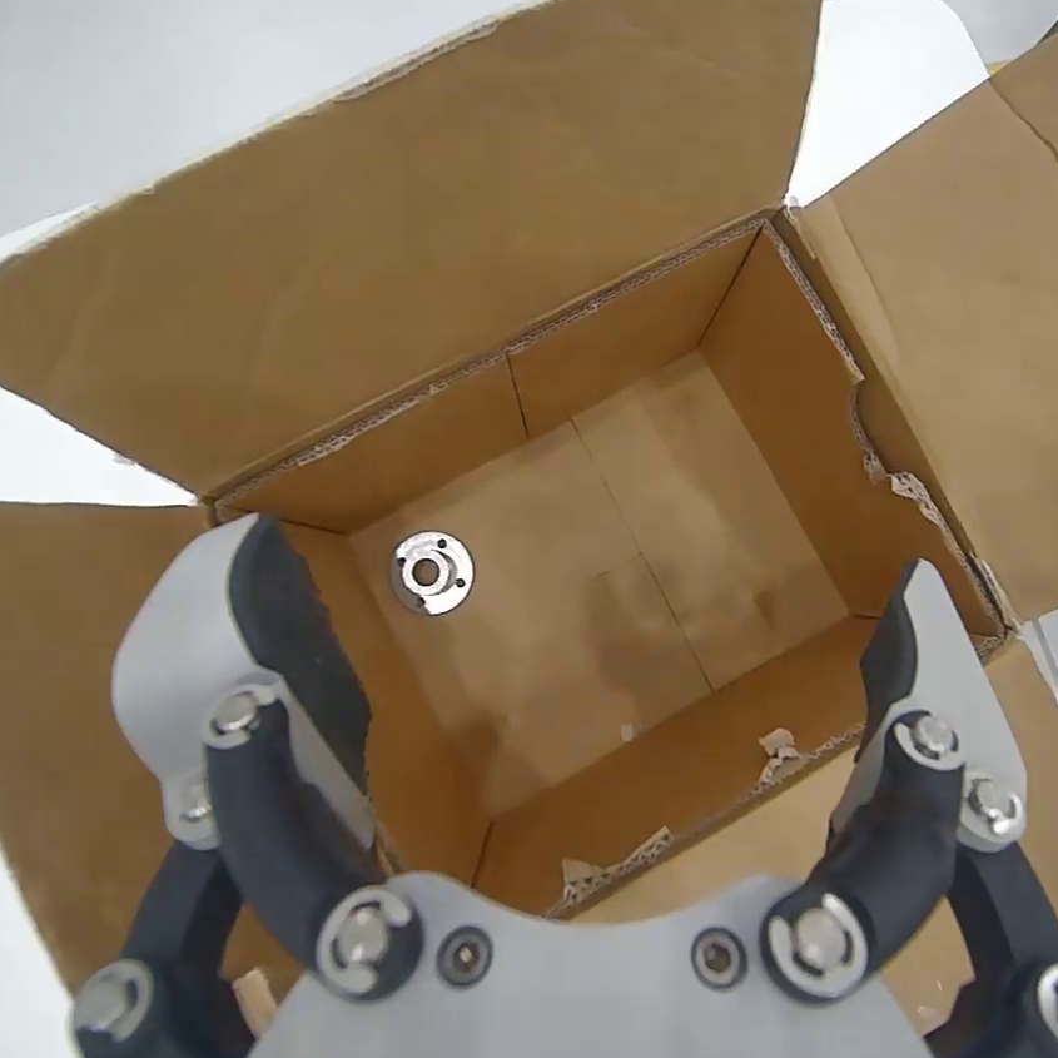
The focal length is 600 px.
Edge to edge, how wide is the small round metal flange at [433, 569]? Give it in metres.
Answer: 0.056 meters.
Need depth of the small round metal flange at [433, 569] from the camera. Give it in metres.
Answer: 0.417 meters.
How far away does the cardboard box sit from the point where this was shot? Give it in metres.
Answer: 0.255 meters.
